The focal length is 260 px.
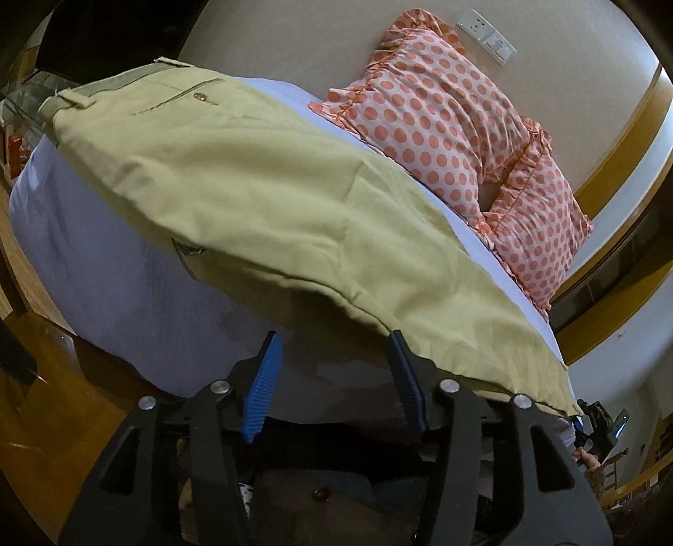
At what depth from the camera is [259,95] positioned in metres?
0.209

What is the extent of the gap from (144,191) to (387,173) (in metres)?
0.232

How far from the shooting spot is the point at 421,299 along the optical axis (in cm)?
17.3

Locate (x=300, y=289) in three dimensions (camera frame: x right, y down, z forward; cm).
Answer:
(-1.6, 0.7, 11.4)

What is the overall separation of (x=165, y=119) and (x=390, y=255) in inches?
6.81

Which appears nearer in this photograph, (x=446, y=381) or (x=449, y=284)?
(x=446, y=381)

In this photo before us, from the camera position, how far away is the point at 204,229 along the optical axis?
0.102 metres

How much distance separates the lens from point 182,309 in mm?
193

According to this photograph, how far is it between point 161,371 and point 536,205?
0.870 m

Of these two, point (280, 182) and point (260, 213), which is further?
point (280, 182)

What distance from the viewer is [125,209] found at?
8.9 centimetres

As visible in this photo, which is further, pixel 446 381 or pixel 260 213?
pixel 260 213

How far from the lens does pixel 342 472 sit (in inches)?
11.00

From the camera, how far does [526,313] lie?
48.2cm

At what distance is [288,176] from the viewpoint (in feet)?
0.500

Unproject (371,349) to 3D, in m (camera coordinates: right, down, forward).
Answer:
(0.019, 0.041, 0.137)

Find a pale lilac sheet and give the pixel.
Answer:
(105,269)

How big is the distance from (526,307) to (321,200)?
0.633m
